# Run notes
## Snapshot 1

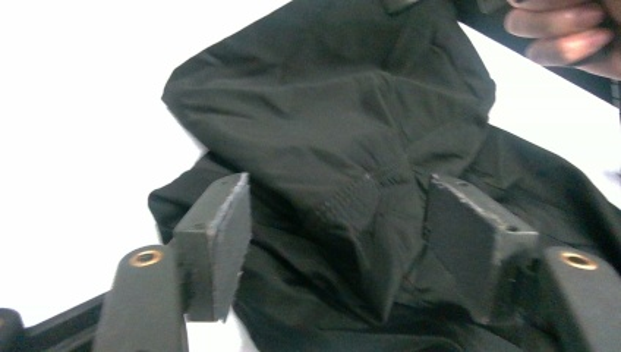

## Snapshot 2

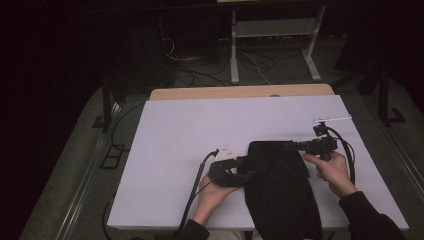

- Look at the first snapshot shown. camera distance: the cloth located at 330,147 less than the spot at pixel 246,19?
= yes
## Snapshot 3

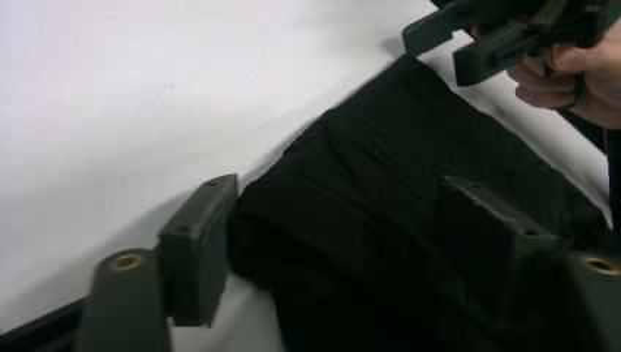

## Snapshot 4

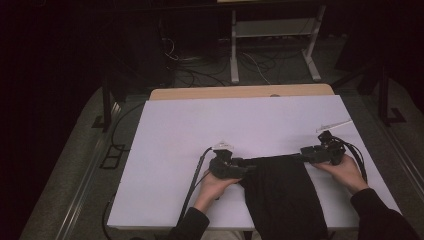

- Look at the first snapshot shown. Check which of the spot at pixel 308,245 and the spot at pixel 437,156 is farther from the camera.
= spot at pixel 437,156
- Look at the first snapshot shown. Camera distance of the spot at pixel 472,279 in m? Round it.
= 0.08
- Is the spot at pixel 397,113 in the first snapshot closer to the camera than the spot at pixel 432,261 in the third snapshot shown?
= no
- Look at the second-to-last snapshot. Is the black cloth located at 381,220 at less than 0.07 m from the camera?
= no
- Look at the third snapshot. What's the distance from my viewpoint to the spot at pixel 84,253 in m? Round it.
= 0.08
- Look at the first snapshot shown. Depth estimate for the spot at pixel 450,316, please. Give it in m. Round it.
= 0.13
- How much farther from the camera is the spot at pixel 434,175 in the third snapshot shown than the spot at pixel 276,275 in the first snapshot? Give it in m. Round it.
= 0.06
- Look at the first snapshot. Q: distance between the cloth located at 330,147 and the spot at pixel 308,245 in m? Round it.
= 0.07
